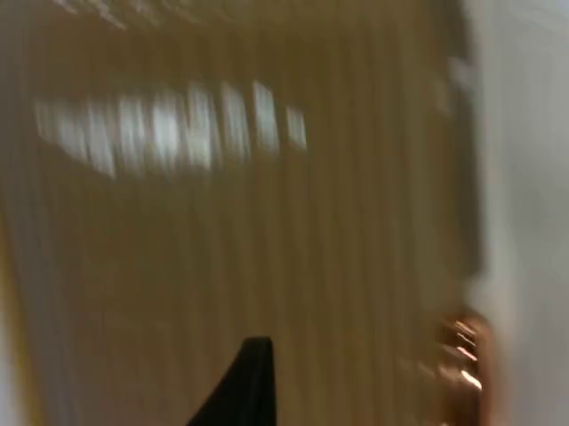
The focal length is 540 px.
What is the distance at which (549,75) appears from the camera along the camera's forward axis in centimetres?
26.4

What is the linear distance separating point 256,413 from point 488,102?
24.1 centimetres

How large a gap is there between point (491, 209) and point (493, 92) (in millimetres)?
60

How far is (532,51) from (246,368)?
23.5cm

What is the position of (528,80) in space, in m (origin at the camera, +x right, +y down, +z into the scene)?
(0.117, -0.069, 0.267)

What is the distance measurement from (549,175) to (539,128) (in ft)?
0.08

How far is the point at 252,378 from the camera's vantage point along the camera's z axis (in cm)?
9.7

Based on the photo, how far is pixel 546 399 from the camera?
27.9 cm

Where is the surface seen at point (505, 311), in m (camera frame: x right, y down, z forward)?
(0.115, 0.047, 0.291)

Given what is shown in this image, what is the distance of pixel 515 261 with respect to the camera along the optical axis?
0.932 feet

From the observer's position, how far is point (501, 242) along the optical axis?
28.8 cm

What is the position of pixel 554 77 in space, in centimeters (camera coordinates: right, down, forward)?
(12.7, -7.0, 26.3)

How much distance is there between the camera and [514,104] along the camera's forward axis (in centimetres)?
27.3

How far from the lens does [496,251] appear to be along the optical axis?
291 mm

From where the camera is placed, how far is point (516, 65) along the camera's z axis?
27.0cm

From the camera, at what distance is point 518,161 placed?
27.5cm
